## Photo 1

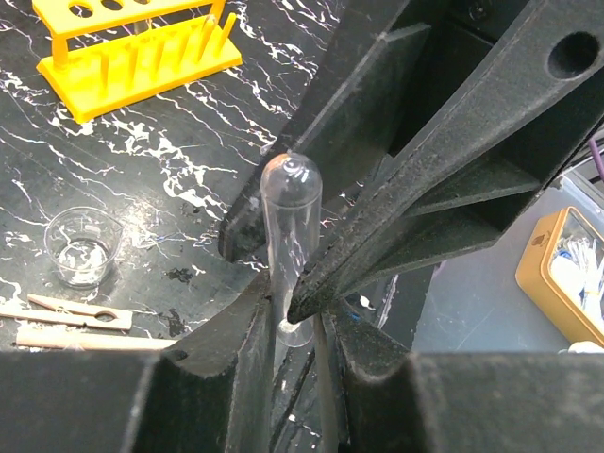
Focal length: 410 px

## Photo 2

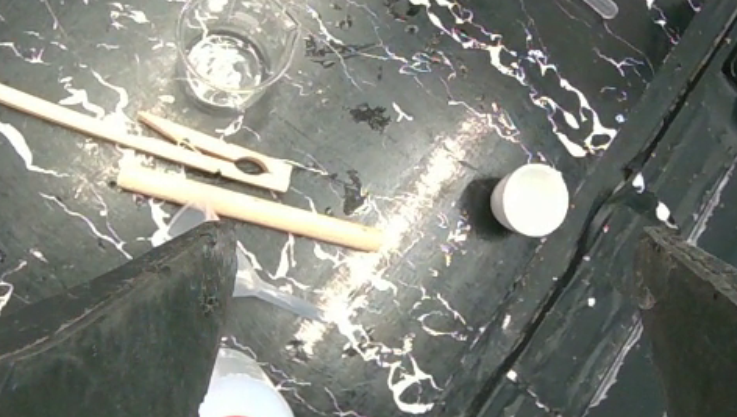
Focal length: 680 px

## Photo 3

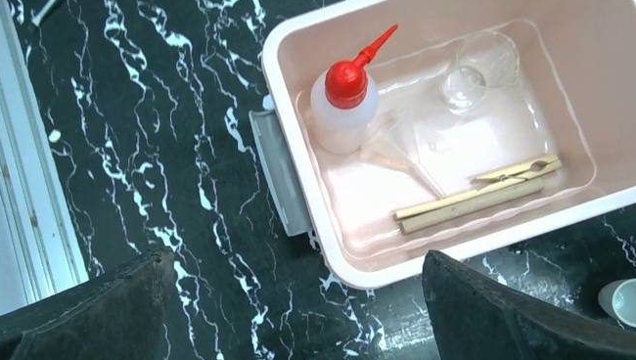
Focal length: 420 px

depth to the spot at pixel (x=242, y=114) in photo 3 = 47.2 cm
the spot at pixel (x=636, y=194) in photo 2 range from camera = 48.0 cm
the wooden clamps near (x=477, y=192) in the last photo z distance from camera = 44.2 cm
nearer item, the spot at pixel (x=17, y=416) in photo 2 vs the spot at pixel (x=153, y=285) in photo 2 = the spot at pixel (x=17, y=416) in photo 2
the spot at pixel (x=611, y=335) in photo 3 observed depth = 7.7 cm
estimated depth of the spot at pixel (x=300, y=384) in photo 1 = 45.0 cm
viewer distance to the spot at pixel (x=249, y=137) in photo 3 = 46.8 cm
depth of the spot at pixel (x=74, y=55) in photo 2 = 38.2 cm
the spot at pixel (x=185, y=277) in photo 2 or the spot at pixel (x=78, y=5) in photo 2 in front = the spot at pixel (x=185, y=277) in photo 2
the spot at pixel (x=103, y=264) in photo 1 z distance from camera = 39.7 cm
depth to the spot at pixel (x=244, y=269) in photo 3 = 44.3 cm
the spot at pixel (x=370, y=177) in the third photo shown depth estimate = 45.6 cm
